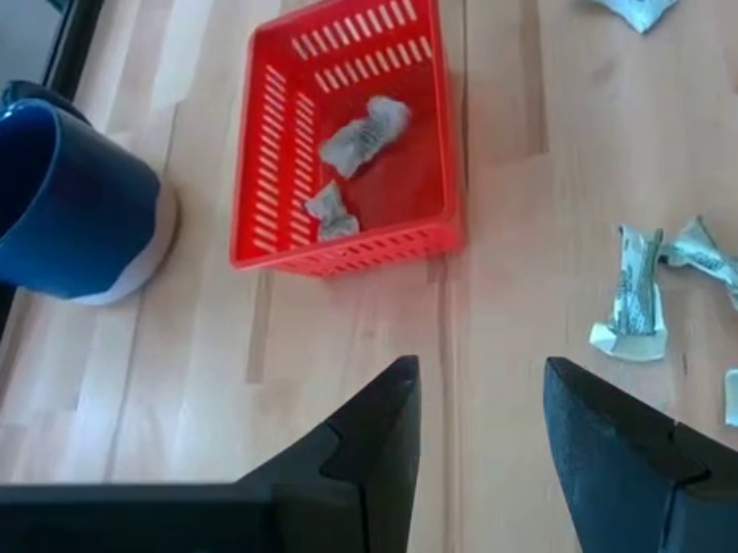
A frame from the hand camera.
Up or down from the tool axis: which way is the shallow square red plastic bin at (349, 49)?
Up
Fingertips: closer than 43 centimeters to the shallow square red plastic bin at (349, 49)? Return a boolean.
True
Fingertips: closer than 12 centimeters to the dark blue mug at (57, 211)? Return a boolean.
False
